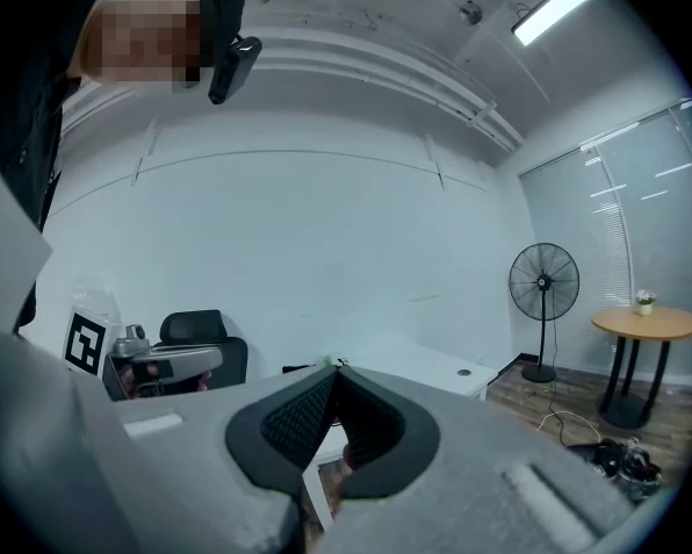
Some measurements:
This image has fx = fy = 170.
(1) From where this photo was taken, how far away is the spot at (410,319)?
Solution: About 115.2 cm.
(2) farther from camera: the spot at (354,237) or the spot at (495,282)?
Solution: The spot at (495,282).
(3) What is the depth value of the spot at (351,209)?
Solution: About 110.9 cm.
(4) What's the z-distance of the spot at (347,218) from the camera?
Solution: About 109.4 cm.
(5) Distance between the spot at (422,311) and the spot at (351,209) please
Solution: About 85.6 cm.
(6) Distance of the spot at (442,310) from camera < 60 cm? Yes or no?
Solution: No.
